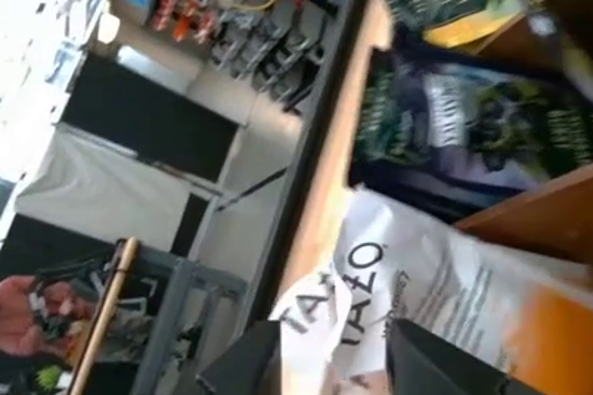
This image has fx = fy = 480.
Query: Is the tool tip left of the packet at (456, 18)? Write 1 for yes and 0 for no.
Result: 1
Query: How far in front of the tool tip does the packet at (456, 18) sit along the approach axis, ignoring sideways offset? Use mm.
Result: 105 mm
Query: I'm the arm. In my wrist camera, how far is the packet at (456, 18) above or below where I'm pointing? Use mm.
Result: up 81 mm
